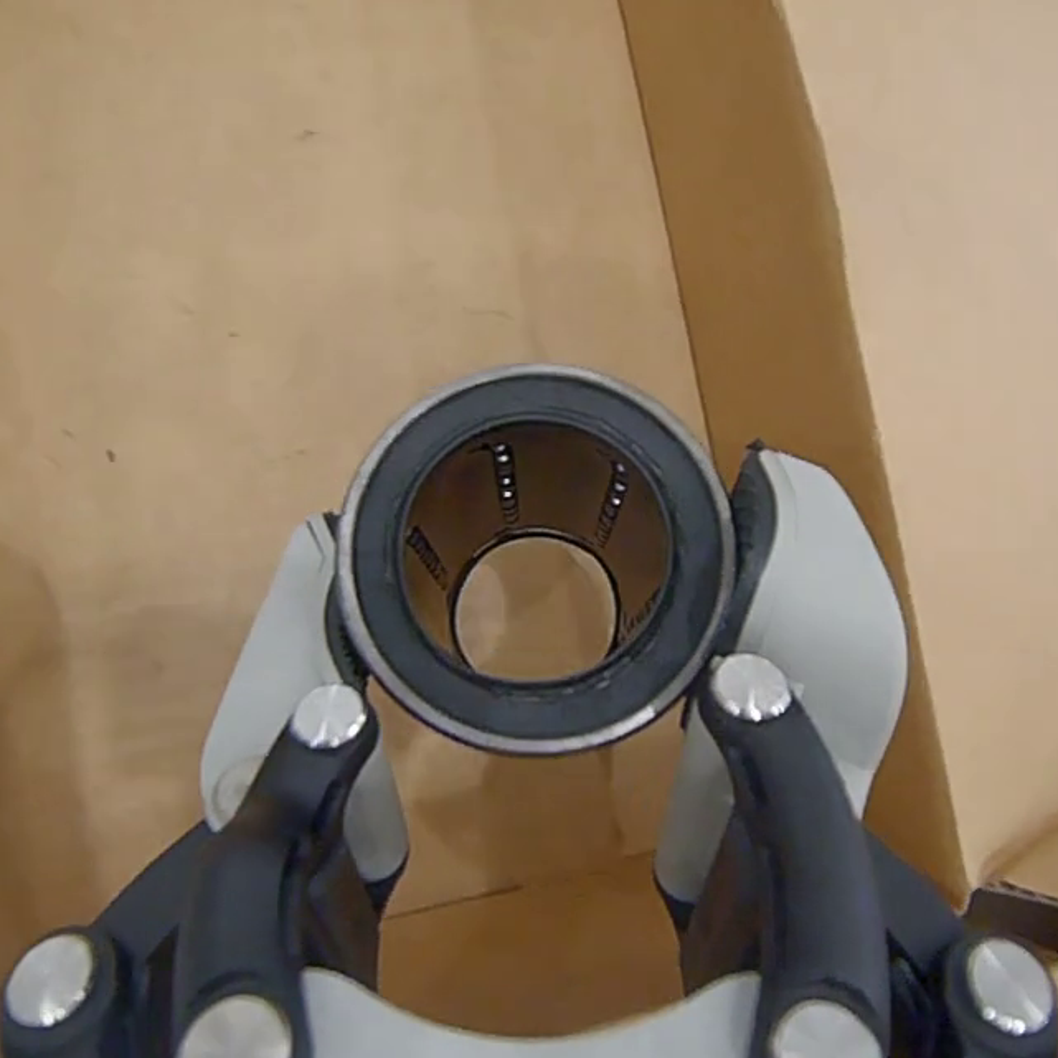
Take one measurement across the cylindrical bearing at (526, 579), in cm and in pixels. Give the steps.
Physical size ~ 5.4 cm
Edges: (421, 720), (657, 405)
Size in the image = sqrt((657 - 421)**2 + (720 - 405)**2) = 394 px
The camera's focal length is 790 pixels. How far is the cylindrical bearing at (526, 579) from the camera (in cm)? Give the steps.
Distance from the camera = focal length * physical size / size in the image = 790 * 5.4 / 394 = 10.8 cm
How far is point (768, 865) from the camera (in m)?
0.072
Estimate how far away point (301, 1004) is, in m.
0.060
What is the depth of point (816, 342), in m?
0.168
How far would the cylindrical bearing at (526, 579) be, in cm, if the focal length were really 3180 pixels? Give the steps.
Distance from the camera = focal length * physical size / size in the image = 3180 * 5.4 / 394 = 43.6 cm
